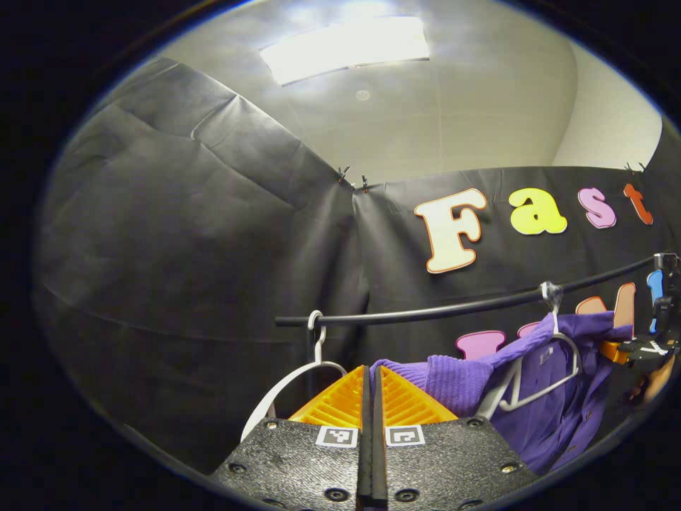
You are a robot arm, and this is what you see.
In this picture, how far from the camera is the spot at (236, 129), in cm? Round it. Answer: It's roughly 44 cm from the lens.
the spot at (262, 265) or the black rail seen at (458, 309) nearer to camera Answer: The black rail seen at (458, 309) is closer.
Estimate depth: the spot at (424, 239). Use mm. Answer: 715 mm.
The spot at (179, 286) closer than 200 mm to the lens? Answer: Nope
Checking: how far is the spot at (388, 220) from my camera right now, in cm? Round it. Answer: Close to 82 cm.
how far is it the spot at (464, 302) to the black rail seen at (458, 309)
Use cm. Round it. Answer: Around 38 cm, point to point.
